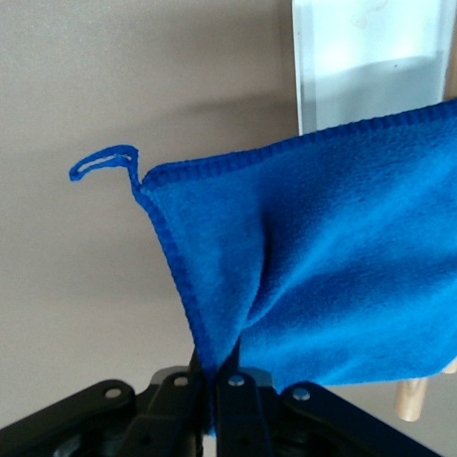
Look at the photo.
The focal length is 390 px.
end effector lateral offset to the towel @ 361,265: 2 inches right
